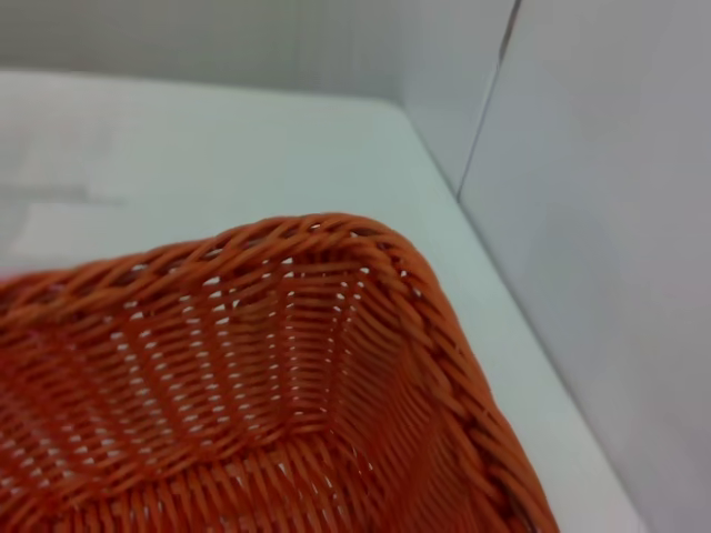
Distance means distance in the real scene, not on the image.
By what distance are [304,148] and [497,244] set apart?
20.0cm

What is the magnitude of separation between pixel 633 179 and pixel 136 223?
31.5cm

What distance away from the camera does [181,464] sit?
311mm

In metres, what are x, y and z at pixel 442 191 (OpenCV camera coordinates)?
(0.068, -0.065, 0.570)

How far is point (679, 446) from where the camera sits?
30.9 centimetres

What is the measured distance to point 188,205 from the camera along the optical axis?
48.9 cm

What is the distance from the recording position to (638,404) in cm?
33.7

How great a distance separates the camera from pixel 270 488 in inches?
12.43

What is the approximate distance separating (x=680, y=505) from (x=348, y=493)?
15.2cm

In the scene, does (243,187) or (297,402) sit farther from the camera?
(243,187)

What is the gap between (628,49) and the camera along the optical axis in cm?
34.6

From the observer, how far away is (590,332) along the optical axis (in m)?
0.38

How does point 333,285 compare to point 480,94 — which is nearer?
point 333,285

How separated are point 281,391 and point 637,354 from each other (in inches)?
6.94

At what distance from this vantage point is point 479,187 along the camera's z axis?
517 mm

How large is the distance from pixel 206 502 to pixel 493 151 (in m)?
0.32

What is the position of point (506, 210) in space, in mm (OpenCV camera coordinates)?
(101, -41, 474)

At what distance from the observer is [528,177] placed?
44.3cm

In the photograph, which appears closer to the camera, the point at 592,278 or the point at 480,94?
the point at 592,278

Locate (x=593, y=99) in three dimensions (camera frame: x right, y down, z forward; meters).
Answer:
(0.128, -0.093, 0.375)

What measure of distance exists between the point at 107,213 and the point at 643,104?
0.34 m
